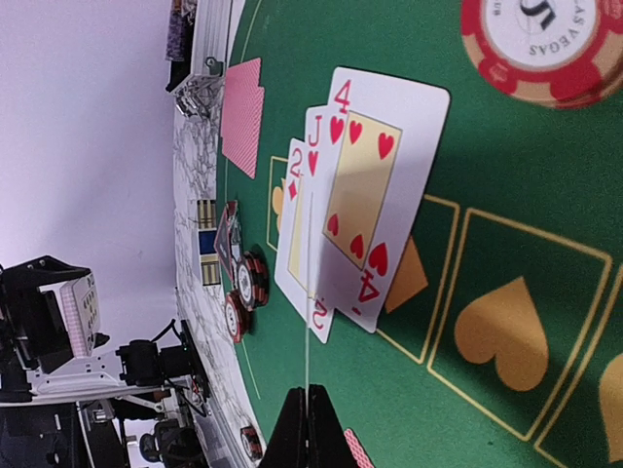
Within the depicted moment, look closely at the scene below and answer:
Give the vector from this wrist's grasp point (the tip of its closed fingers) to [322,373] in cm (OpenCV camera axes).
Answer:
(0.9, 2.2, 7.1)

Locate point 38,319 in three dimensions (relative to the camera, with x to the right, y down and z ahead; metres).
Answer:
(-0.266, 0.087, 0.256)

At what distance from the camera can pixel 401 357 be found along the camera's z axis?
11.2cm

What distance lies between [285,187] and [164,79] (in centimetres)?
59.2

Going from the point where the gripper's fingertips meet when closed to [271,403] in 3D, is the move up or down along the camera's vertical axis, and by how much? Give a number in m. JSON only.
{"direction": "down", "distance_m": 0.081}

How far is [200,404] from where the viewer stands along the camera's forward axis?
0.609m

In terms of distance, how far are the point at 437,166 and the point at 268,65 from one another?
0.485 ft

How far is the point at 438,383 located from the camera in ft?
0.318

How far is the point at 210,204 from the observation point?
33.4 cm

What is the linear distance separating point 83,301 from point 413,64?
29.2 centimetres

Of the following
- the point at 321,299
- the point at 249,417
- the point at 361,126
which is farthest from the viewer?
the point at 249,417

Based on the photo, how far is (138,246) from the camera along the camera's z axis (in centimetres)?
70.8

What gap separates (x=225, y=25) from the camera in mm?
271

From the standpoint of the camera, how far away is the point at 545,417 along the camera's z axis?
62 mm

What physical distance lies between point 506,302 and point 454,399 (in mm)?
38

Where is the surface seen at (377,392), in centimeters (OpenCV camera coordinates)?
(3.0, 6.6, 12.6)

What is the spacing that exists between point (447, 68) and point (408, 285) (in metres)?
0.070

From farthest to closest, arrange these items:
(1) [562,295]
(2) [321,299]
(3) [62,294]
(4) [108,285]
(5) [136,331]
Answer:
(5) [136,331] > (4) [108,285] > (3) [62,294] > (2) [321,299] > (1) [562,295]

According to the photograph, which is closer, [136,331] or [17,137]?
[17,137]

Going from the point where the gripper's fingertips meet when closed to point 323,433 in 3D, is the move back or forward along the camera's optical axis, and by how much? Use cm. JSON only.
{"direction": "back", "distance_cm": 2.6}

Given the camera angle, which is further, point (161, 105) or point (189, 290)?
point (161, 105)

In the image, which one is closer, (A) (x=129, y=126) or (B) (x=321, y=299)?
(B) (x=321, y=299)

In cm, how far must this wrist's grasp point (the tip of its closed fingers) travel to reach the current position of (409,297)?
4.8

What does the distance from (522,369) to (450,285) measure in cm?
3.3

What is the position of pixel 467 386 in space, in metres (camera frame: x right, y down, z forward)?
(0.050, 0.047, 0.086)

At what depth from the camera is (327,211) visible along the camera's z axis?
0.488 ft

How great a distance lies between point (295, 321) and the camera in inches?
7.37
